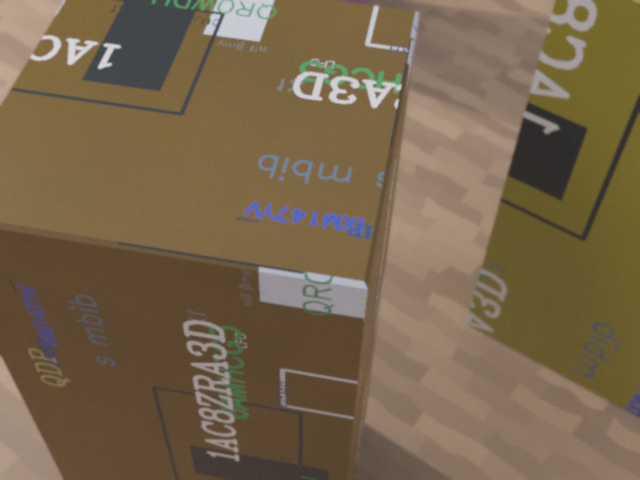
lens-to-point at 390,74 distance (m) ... 0.171
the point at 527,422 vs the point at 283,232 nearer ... point at 283,232
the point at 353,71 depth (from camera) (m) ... 0.171
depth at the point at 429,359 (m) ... 0.350
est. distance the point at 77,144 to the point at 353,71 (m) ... 0.055
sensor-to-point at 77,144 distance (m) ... 0.157
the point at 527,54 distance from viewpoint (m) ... 0.470
